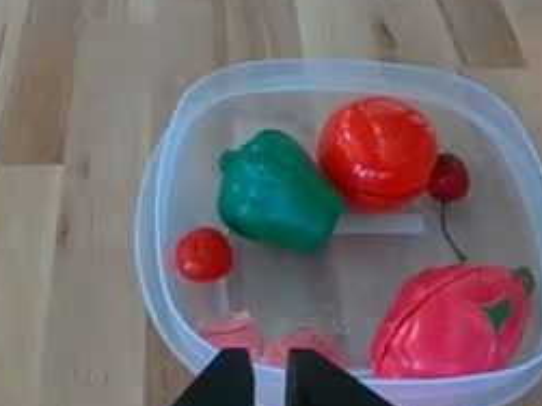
1. Tell me how wide the red tomato at pixel 376,145 is. In cm, please. Reply in plain English.
The real width of the red tomato at pixel 376,145 is roughly 5.1 cm.
2. teleop here, will the red pepper-shaped toy at pixel 454,325 fit between the pads at 10 cm open? True or false?
True
3. To pick up the green pepper-shaped toy at pixel 281,206, how wide is it across (cm)? Reply in plain English.
Side to side, the width of the green pepper-shaped toy at pixel 281,206 is about 5.9 cm.
4. What depth would a depth sensor at the camera report for the red tomato at pixel 376,145 (cm)? Reply in plain English.
From the lens, the red tomato at pixel 376,145 is about 31.0 cm away.
